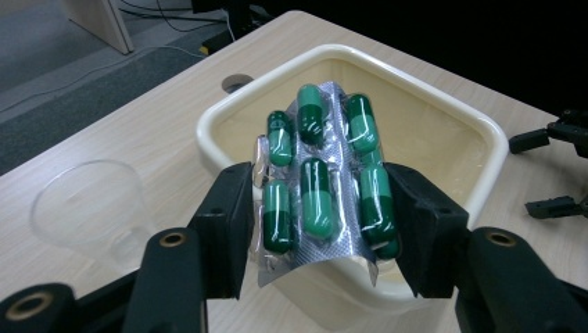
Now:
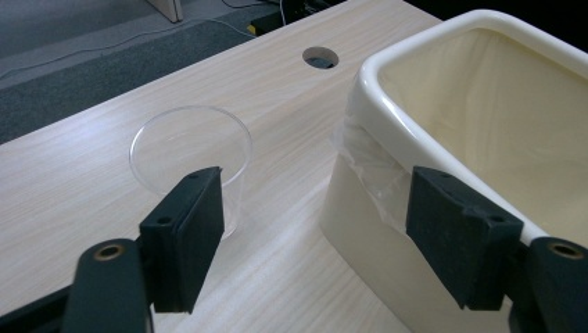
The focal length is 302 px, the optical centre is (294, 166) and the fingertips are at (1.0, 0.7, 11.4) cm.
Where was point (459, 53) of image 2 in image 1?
[320, 79]
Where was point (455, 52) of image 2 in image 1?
[315, 79]
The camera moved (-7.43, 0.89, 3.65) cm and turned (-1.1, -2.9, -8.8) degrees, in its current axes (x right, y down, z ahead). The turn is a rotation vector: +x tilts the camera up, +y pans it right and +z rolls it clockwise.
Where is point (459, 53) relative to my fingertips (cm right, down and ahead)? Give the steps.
Same point in image 1: (320, 79)
Lens distortion: small
Corrected for the turn = (320, 79) rotated by (1.1, 2.9, 8.8) degrees = (349, 78)
Disparity in x = 349 − 459 = -110 px
Pixels from centre = 349 − 294 = 55 px
Depth = (focal length × move right − pixels from centre × move ahead) / disparity = (302 × (-7.43) − 55 × 3.65) / (-110) = (-2243.86 − 200.75) / (-110) = -2444.61 / (-110) = 22.2 cm
Right of the camera ≈ 12.3 cm
Down from the camera ≈ -8.4 cm
From the fingertips = (right, down, depth) − fingertips = (12.3, -8.4, 22.2) − (1.0, 0.7, 11.4) = (11.3, -9.1, 10.8) cm
Would closing now pinch that exact spot? no
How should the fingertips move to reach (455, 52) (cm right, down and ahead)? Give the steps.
Same point in image 1: (315, 79)
Lens distortion: small
Corrected for the turn = (315, 79) rotated by (1.1, 2.9, 8.8) degrees = (344, 78)
Disparity in x = 344 − 455 = -111 px
Pixels from centre = 344 − 294 = 50 px
Depth = (focal length × move right − pixels from centre × move ahead) / disparity = (302 × (-7.43) − 50 × 3.65) / (-111) = (-2243.86 − 182.5) / (-111) = -2426.36 / (-111) = 21.9 cm
Right of the camera ≈ 11.9 cm
Down from the camera ≈ -8.4 cm
From the fingertips = (right, down, depth) − fingertips = (11.9, -8.4, 21.9) − (1.0, 0.7, 11.4) = (10.9, -9.1, 10.5) cm
Would closing now pinch that exact spot? no
